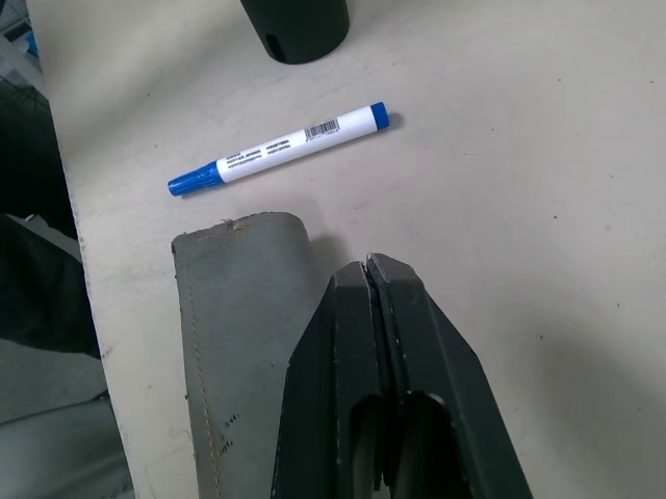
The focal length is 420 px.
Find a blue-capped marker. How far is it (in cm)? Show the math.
Position in the image: (366, 120)
Edges: (169, 188), (386, 113)
Span in the image = √((386 − 169)² + (188 − 113)²) = 230 px
Actual span ≈ 12.2 cm
Distance from the camera = focal length × actual span ÷ span in the image = 420 × 12.2 ÷ 230 = 22.3 cm
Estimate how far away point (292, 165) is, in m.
0.22
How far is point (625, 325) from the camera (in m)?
0.14
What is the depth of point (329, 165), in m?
0.21
